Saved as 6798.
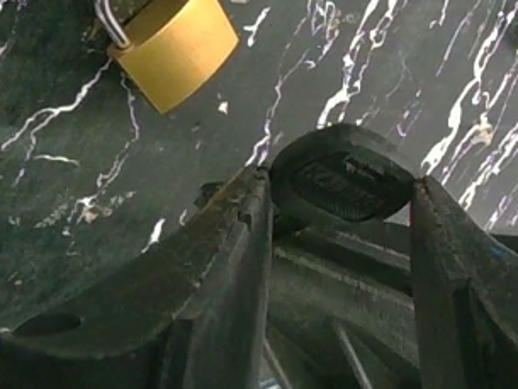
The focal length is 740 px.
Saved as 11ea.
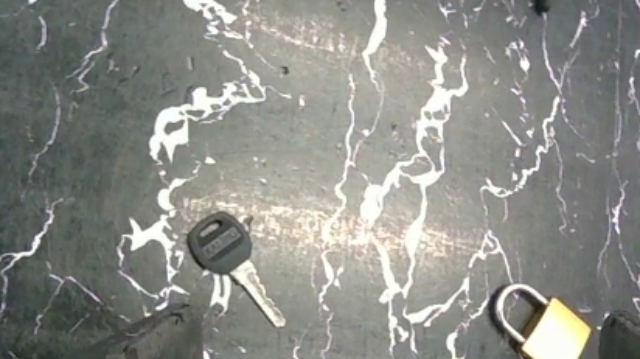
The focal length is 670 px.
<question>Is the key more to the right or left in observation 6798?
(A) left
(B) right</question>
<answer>(B)</answer>
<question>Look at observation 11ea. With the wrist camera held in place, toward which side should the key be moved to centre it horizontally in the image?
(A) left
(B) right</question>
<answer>(B)</answer>
